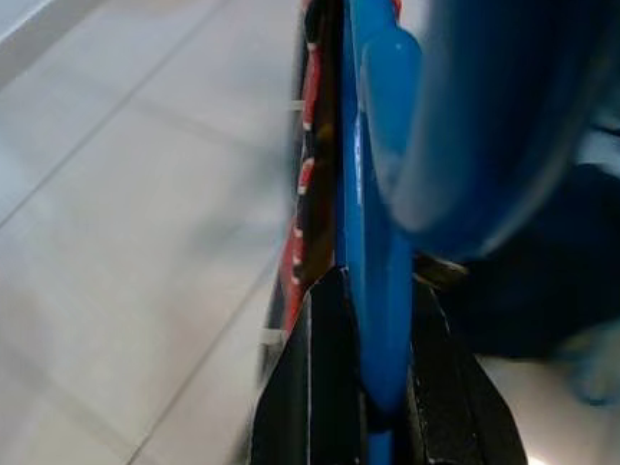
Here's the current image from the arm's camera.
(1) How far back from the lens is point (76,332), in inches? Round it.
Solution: 36 inches
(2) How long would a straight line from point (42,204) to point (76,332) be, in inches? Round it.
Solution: 11 inches
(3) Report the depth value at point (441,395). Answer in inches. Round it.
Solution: 3 inches
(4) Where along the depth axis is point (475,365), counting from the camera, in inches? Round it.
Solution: 3 inches
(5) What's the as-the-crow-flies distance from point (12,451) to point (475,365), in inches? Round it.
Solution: 36 inches
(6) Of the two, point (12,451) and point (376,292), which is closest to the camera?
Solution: point (376,292)
